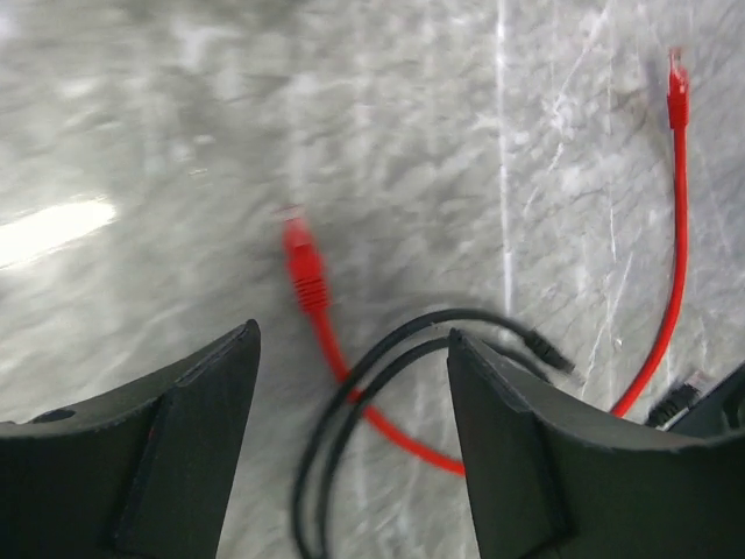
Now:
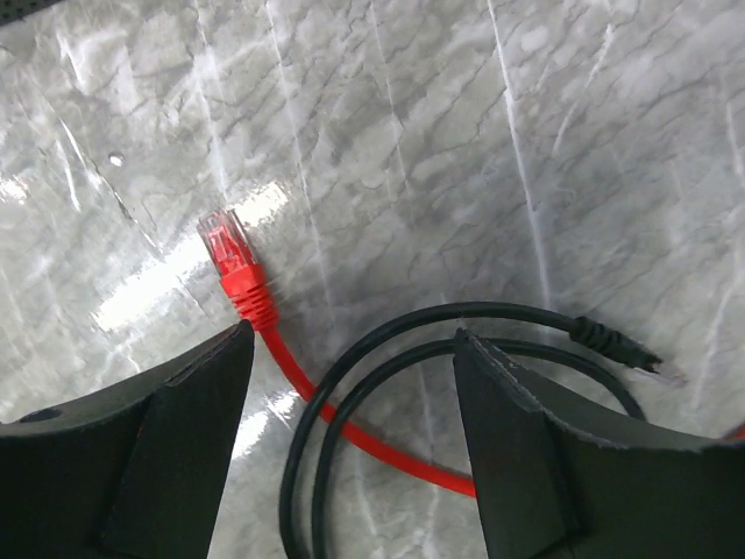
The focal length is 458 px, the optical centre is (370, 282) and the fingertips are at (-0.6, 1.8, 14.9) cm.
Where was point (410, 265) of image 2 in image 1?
[426, 277]
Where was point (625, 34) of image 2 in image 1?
[567, 151]
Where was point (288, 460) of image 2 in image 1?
[310, 440]
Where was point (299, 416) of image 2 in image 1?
[329, 396]
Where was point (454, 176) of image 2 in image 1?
[464, 217]
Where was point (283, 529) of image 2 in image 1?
[290, 507]
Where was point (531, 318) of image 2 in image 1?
[502, 327]
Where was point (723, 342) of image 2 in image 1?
[597, 360]
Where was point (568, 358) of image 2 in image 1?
[523, 359]
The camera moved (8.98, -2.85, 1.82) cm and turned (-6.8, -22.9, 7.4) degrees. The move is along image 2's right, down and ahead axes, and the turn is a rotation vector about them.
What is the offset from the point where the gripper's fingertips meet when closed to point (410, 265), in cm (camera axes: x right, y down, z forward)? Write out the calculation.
In image 1: (426, 277)
Lens distortion: small
With the camera's turn undone = (426, 277) rotated by (6.8, 22.9, -7.4) degrees = (629, 195)
Shift in x = 629 - 410 = 219 px
Pixels from centre = 629 - 370 = 259 px
Depth = (focal length · move right - pixels from centre · move ahead) / shift = (458 · 8.98 - 259 · 1.82) / 219 = (4112.84 - 471.38) / 219 = 3641.46 / 219 = 16.6 cm
Right of the camera = (x - centre x) · depth / focal length = (410 - 370) · 16.6 / 458 = 1.4 cm
Down from the camera = (y - centre y) · depth / focal length = (265 - 282) · 16.6 / 458 = -0.6 cm
From the fingertips = (right, down, depth) - fingertips = (1.4, -0.6, 16.6) - (-0.6, 1.8, 14.9) = (2.0, -2.4, 1.7) cm
Between the fingers? no
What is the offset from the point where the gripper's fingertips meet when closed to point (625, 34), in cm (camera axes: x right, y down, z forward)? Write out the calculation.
In image 1: (567, 151)
Lens distortion: small
With the camera's turn undone = (567, 151) rotated by (6.8, 22.9, -7.4) degrees = (835, -15)
Shift in x = 835 - 625 = 210 px
Pixels from centre = 835 - 370 = 465 px
Depth = (focal length · move right - pixels from centre · move ahead) / shift = (458 · 8.98 - 465 · 1.82) / 210 = (4112.84 - 846.3) / 210 = 3266.54 / 210 = 15.6 cm
Right of the camera ≈ 8.9 cm
Down from the camera ≈ -8.6 cm
From the fingertips = (right, down, depth) - fingertips = (8.9, -8.6, 15.6) - (-0.6, 1.8, 14.9) = (9.5, -10.4, 0.7) cm
Between the fingers? no
